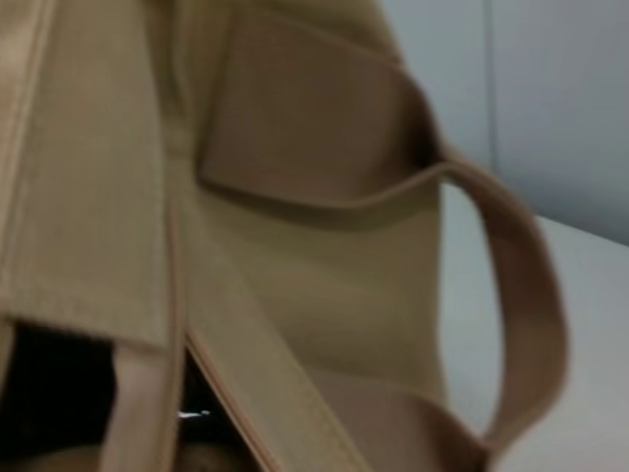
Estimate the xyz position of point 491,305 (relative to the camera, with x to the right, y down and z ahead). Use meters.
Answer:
(0.124, 0.049, 0.560)

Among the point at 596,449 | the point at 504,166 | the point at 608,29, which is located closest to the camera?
the point at 596,449

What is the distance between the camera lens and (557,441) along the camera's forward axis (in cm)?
45.3

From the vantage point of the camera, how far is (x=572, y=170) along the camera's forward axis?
2.073ft

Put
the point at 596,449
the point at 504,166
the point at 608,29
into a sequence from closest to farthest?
1. the point at 596,449
2. the point at 608,29
3. the point at 504,166

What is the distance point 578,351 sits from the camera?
50.6 centimetres

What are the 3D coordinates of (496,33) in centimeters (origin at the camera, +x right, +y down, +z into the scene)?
(14.6, -16.4, 64.0)

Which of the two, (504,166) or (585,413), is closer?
(585,413)

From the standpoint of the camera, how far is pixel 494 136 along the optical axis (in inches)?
26.96

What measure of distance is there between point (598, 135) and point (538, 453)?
26.3 cm

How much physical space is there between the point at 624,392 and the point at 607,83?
229mm

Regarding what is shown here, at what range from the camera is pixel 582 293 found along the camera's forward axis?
54.7 centimetres

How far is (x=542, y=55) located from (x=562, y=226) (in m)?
0.133

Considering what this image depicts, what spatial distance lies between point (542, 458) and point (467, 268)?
0.595 feet

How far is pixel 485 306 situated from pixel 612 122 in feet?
0.546

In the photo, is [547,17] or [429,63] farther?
[429,63]

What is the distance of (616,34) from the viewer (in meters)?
0.554

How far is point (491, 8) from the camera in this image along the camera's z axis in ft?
2.081

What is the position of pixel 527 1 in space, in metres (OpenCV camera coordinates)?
(0.161, -0.178, 0.603)

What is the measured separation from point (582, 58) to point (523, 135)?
0.091 metres

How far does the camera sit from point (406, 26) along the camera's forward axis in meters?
0.723

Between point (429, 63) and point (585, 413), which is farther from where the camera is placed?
point (429, 63)

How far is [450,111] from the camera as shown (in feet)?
2.357
